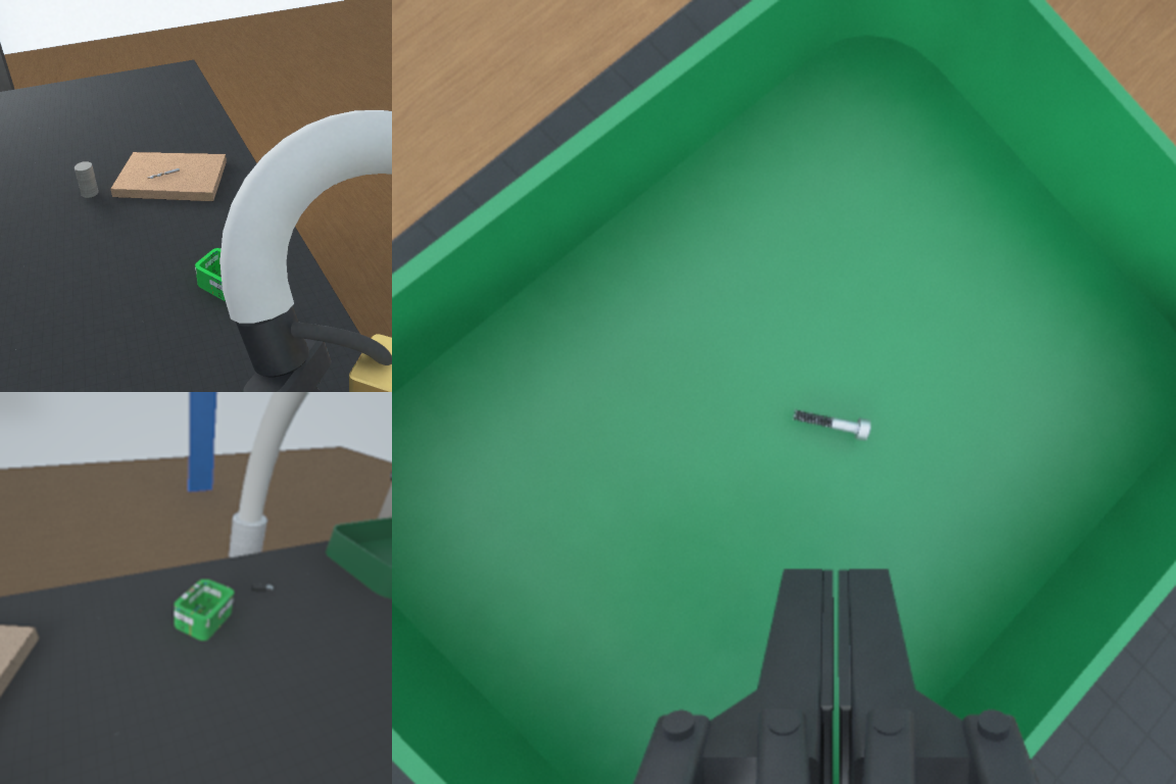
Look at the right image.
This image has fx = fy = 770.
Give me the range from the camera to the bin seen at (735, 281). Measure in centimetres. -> Roughly 27.3 cm.
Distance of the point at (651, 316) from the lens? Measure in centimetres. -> Somewhere near 26.8 cm.
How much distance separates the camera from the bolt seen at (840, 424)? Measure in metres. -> It's 0.266 m away.
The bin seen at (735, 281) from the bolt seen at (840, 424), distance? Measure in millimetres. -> I get 63 mm.
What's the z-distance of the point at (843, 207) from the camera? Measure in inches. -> Looks like 11.1 in.
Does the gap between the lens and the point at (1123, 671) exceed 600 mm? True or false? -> false
